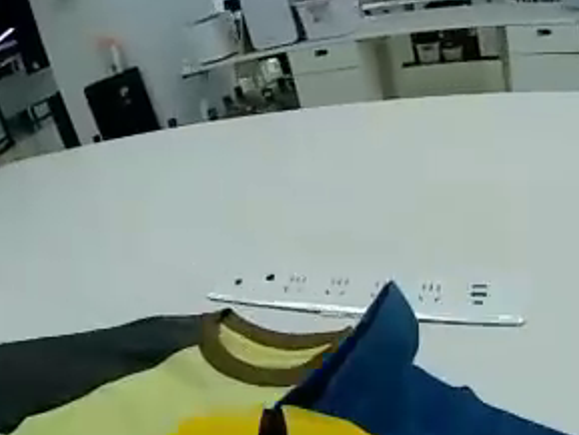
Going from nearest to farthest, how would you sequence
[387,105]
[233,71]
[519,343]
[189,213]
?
[519,343], [189,213], [387,105], [233,71]

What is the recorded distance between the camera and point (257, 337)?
34.1 centimetres

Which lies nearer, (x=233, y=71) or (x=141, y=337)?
(x=141, y=337)

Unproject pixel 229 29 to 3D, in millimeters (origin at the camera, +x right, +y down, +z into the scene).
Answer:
(-359, -1158, 2393)

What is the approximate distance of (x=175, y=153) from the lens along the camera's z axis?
856 mm

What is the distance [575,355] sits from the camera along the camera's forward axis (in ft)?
0.780

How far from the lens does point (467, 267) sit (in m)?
0.352

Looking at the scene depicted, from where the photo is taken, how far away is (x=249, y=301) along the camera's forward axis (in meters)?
0.388

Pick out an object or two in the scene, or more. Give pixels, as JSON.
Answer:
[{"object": "white power strip", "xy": [373, 293]}]

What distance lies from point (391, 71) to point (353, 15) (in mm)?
701

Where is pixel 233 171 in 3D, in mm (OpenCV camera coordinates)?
(-91, -75, 681)

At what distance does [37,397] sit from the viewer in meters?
0.318

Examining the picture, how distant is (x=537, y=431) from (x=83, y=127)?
10.621 feet

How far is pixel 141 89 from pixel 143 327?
7.787ft

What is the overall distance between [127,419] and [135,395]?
0.077ft

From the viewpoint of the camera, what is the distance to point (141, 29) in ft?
8.158

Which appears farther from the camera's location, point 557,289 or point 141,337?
point 141,337

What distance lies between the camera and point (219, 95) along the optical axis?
289.3 cm
